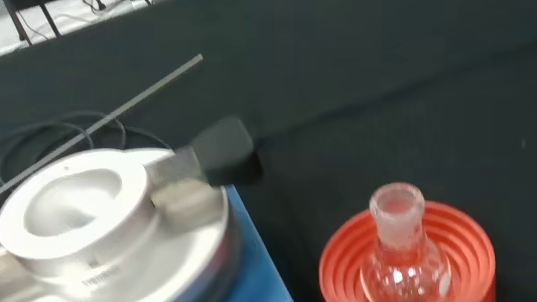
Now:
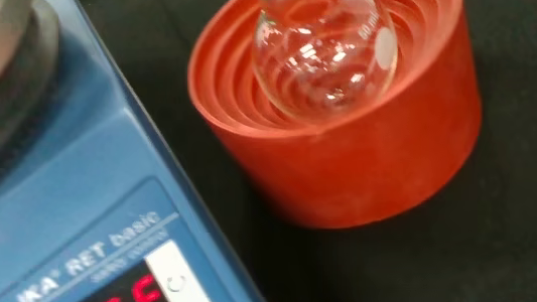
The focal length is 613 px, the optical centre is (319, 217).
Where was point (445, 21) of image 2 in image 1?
[484, 280]
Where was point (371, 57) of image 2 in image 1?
[436, 291]
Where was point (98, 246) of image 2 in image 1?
out of view
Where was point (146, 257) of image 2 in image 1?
out of view
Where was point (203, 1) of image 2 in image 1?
[307, 184]
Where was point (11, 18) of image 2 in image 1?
[228, 232]
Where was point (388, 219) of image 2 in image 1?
out of view
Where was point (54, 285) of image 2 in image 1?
out of view
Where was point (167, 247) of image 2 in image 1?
out of view
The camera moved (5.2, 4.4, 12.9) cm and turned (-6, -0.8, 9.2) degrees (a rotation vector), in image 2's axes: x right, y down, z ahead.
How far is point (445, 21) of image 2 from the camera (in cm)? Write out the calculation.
Match in image 1: (484, 280)
Lens distortion: small
Without the rotation = (484, 280) rotated by (6, 0.8, -9.2) degrees = (496, 188)
Shift in y = 188 - 21 = 167 px
Pixels from centre = 188 - 217 = -29 px
Depth = (focal length · move down - pixels from centre · move ahead) / shift = (613 · 4.4 - (-29) · 12.9) / 167 = (2697.2 - (-374.1)) / 167 = 3071.3 / 167 = 18.4 cm
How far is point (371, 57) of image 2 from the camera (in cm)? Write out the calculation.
Match in image 1: (436, 291)
Lens distortion: small
Without the rotation = (436, 291) rotated by (6, 0.8, -9.2) degrees = (449, 207)
Shift in y = 207 - 57 = 150 px
Pixels from centre = 207 - 217 = -10 px
Depth = (focal length · move down - pixels from centre · move ahead) / shift = (613 · 4.4 - (-10) · 12.9) / 150 = (2697.2 - (-129)) / 150 = 2826.2 / 150 = 18.8 cm
